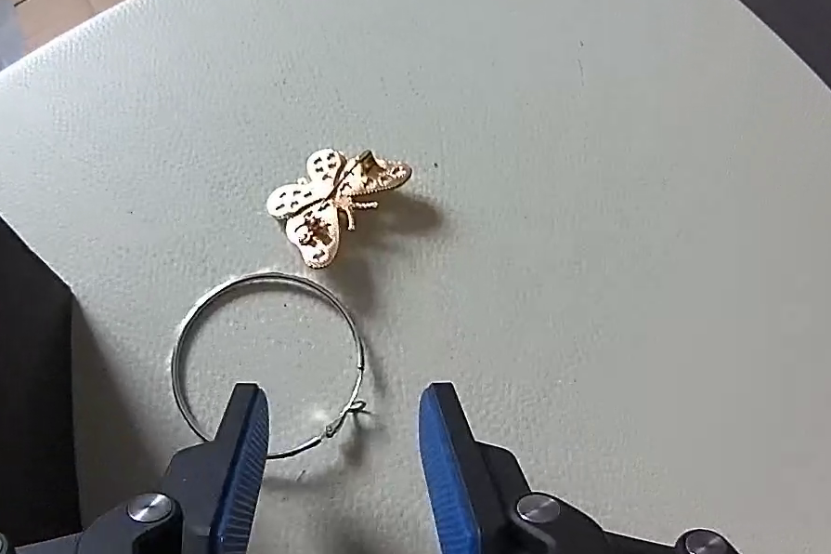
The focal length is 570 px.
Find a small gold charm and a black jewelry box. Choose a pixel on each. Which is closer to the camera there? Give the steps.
Small gold charm: at (337, 186), depth ~ 16.1 cm
Black jewelry box: at (7, 463), depth ~ 9.9 cm
Depths: 9.9 < 16.1
Closer: black jewelry box
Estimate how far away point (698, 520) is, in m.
0.12
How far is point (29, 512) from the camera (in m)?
0.10
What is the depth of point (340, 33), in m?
0.19
